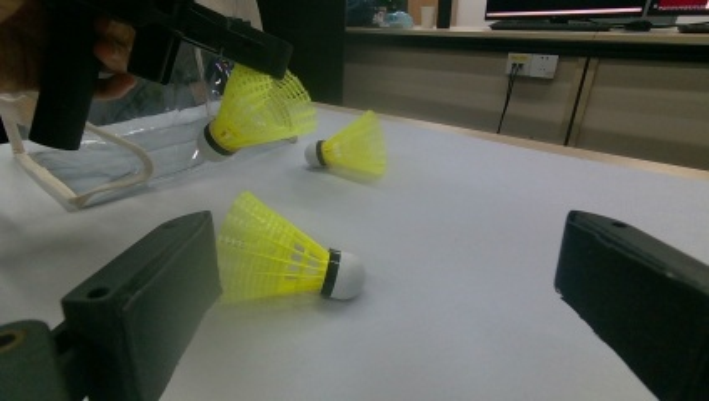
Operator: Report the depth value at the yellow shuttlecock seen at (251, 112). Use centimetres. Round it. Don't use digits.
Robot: twenty-four centimetres
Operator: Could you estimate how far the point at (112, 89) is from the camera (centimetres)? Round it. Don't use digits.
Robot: twenty-two centimetres
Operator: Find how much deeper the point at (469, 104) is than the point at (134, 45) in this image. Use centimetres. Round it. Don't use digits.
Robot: one hundred thirty-four centimetres
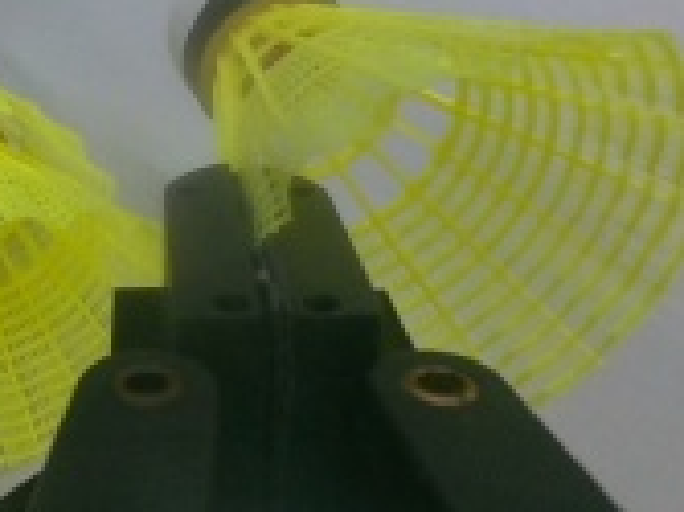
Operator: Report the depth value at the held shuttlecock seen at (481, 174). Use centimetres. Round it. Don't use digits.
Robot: sixteen centimetres
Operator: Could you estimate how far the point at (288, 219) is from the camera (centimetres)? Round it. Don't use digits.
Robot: ten centimetres
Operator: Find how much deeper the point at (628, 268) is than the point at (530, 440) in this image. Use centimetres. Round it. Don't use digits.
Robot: nine centimetres
